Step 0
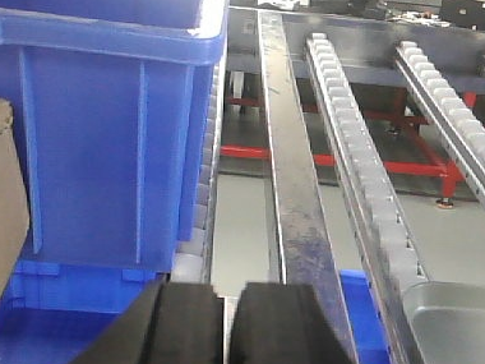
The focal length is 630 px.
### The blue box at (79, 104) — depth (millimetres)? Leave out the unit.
339

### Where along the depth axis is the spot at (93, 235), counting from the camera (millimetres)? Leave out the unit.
405

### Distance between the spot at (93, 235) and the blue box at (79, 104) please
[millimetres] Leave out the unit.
102

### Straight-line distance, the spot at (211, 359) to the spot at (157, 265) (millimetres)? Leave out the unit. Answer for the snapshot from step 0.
341

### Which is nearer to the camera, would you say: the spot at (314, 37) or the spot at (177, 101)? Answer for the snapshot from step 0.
spot at (177, 101)

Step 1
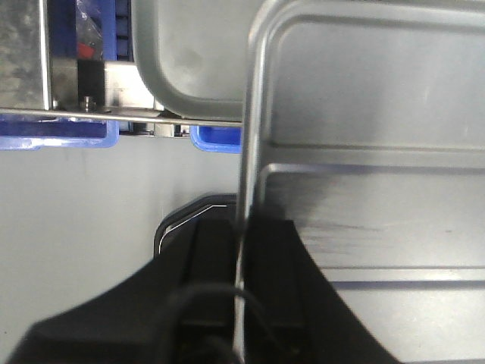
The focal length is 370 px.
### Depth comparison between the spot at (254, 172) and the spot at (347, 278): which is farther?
spot at (347, 278)

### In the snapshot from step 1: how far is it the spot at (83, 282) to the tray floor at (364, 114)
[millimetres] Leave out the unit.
959

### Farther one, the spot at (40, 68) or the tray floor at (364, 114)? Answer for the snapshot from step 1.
spot at (40, 68)

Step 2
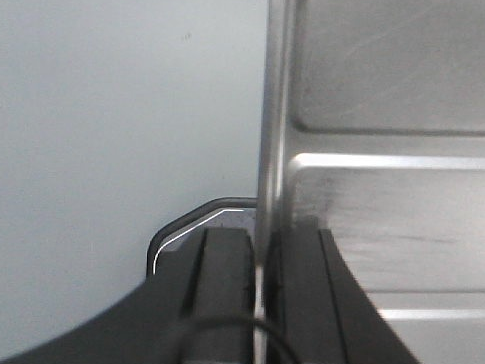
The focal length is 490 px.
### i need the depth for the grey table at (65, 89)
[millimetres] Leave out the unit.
985

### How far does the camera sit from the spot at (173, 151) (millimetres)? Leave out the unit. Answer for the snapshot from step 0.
372

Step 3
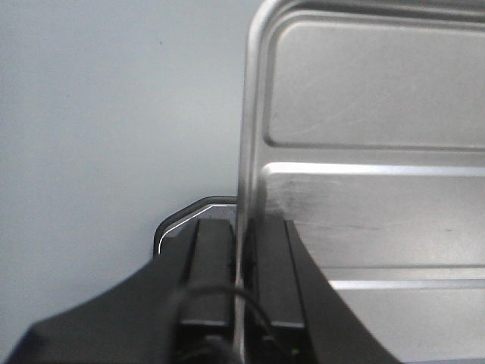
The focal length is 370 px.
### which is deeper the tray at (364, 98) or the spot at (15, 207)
spot at (15, 207)

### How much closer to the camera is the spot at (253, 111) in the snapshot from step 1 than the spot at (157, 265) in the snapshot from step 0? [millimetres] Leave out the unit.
311

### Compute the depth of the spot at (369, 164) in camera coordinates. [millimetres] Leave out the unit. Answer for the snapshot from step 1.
133

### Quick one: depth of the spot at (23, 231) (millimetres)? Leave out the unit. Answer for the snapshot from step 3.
932

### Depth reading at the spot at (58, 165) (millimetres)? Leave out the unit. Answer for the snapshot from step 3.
896

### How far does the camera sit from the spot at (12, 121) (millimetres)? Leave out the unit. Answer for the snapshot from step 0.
328

